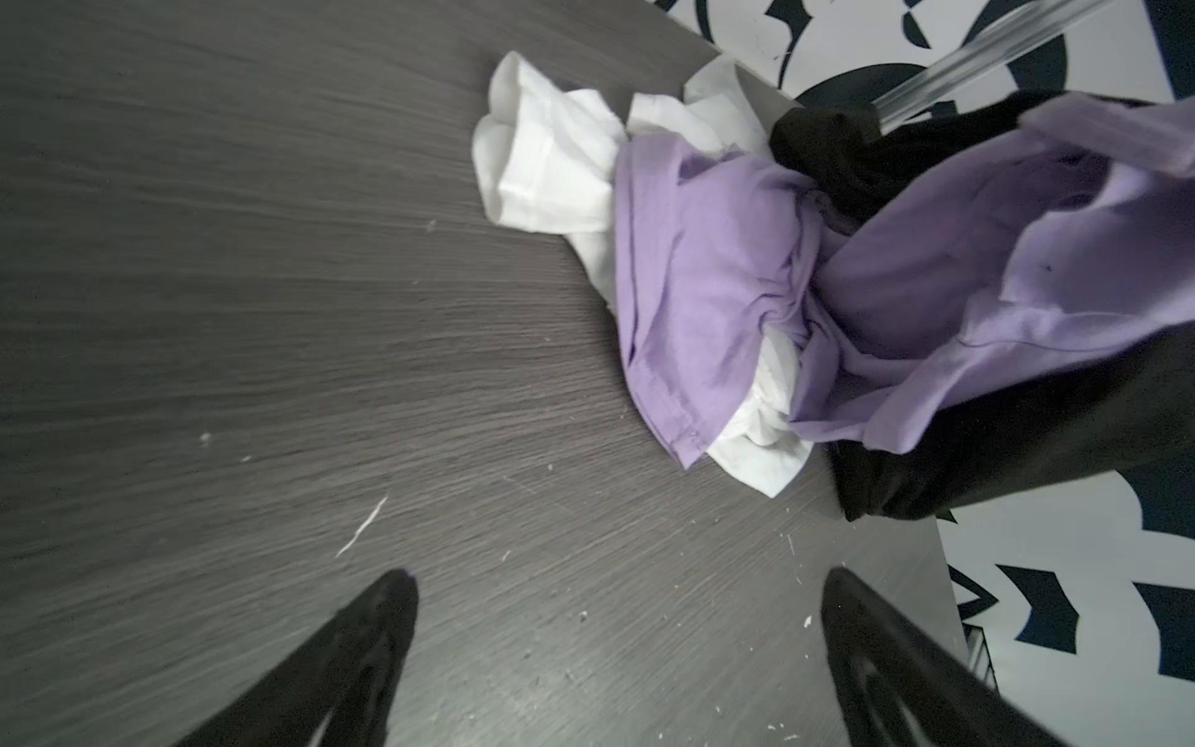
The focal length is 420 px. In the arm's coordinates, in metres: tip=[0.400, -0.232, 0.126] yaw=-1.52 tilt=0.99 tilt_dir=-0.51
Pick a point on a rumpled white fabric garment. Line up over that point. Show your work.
Rumpled white fabric garment: at (550, 168)
Where the gripper would land: (444, 556)
Gap right in the image ≈ 0.022 m
Gap up in the image ≈ 0.173 m
Image right, in the arm's axes = (cos(yaw), sin(yaw)) = (cos(-1.52), sin(-1.52)) = (0.051, -0.999)
Image up, in the arm's axes = (-sin(yaw), cos(yaw)) = (0.999, 0.051)
Move = gap right · image right + gap up · image up = 0.022 · (0.051, -0.999) + 0.173 · (0.999, 0.051) = (0.174, -0.013) m
Goal = tip + move = (0.400, -0.232) + (0.174, -0.013) = (0.574, -0.245) m
Length of the move = √(0.174² + (-0.013)²) = 0.174 m
Lined up already (within 0.02 m)? 0.174 ≥ 0.02, so no
